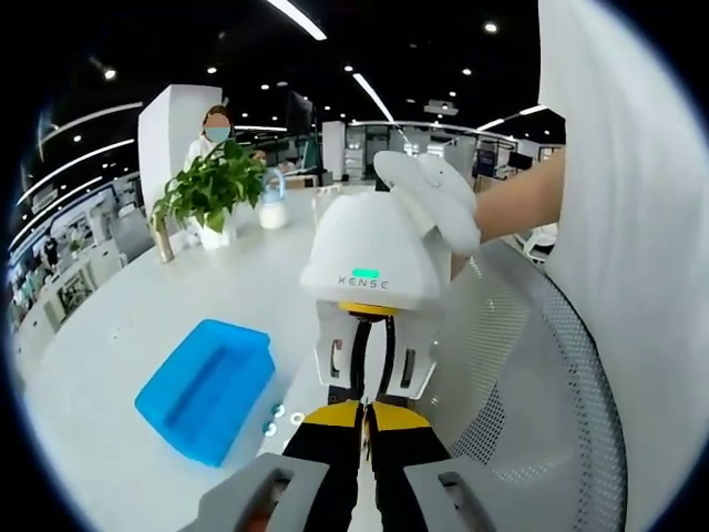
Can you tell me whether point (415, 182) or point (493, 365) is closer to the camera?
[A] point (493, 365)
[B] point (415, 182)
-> B
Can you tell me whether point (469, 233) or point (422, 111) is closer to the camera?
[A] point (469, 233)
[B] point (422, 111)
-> A
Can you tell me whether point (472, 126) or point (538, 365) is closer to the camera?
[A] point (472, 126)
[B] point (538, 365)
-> B
